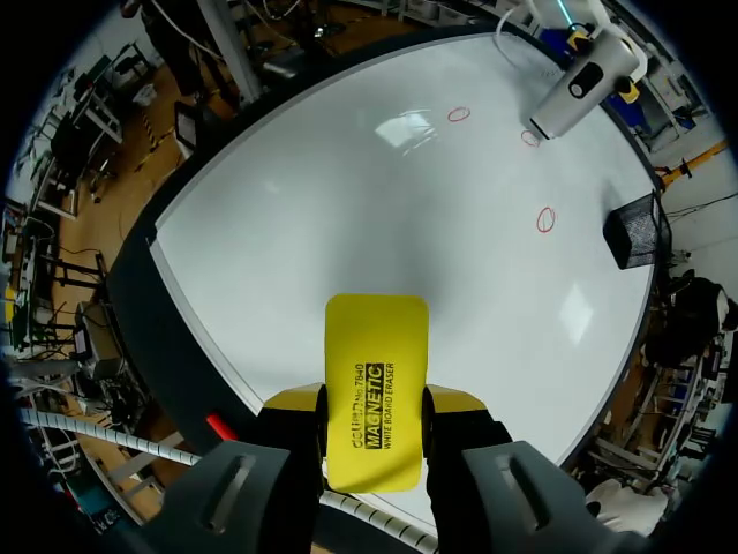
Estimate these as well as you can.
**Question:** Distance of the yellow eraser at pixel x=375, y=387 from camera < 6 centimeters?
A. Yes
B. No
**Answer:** B.

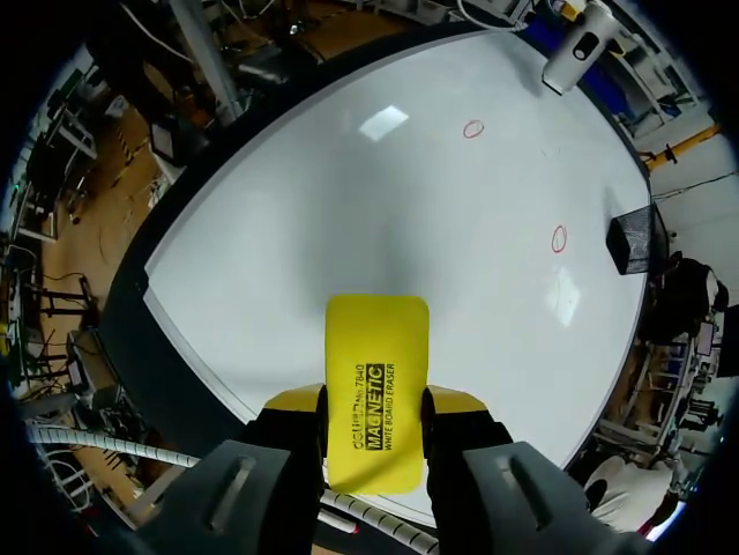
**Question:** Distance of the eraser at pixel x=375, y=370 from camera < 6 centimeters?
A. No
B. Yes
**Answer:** A.

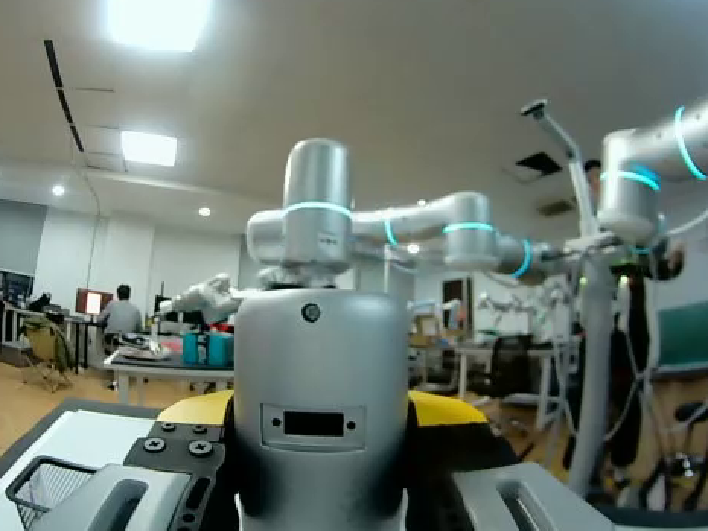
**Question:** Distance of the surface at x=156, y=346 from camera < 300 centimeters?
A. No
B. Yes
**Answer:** B.

